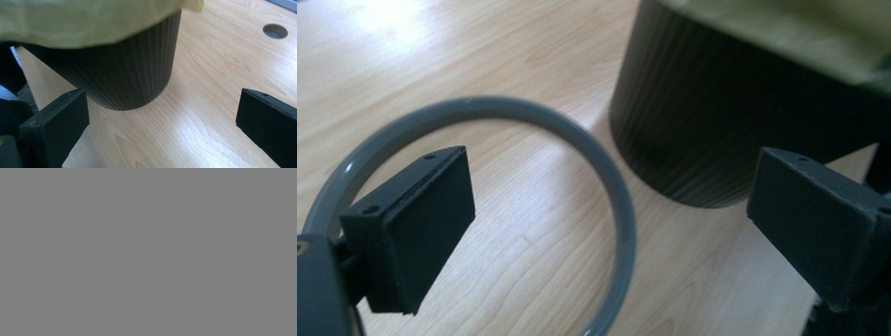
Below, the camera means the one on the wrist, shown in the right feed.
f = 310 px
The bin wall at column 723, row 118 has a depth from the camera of 19.5cm.
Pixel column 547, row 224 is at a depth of 27.4cm.
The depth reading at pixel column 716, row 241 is 29.7cm.
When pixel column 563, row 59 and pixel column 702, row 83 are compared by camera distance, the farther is pixel column 563, row 59.
